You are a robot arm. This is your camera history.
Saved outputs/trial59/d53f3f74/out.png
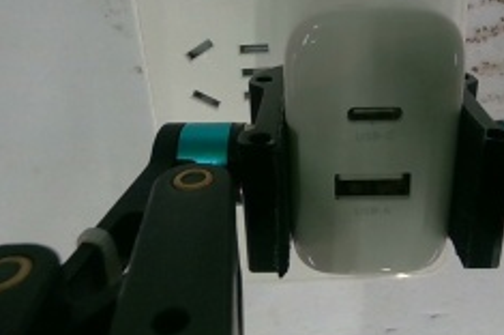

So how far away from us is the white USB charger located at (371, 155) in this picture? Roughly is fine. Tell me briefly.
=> It's about 87 millimetres away.
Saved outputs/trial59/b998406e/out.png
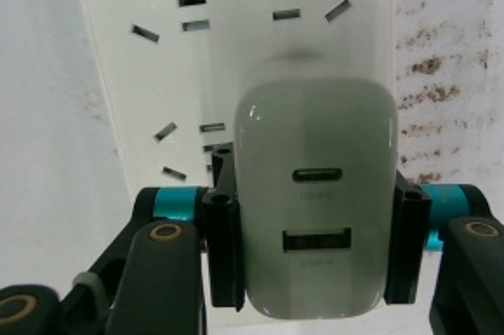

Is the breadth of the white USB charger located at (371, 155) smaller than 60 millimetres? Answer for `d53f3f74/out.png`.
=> yes
